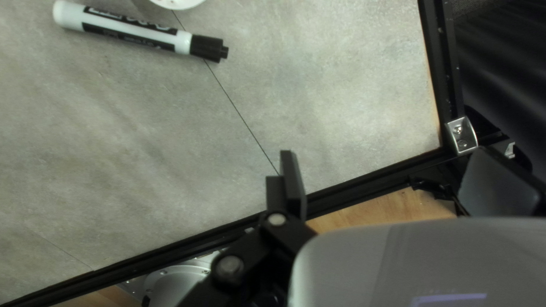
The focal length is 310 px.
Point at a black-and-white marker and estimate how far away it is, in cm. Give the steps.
Pixel: (136, 31)
Opposite edges: (137, 43), (142, 21)
Apparent size = √((142 − 137)² + (43 − 21)²) = 23 px
Physical size ≈ 1.5 cm
Distance = focal length × physical size ÷ apparent size = 310 × 1.5 ÷ 23 = 20.2 cm
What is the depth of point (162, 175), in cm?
31.8
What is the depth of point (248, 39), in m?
0.236
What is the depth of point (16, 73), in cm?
24.9
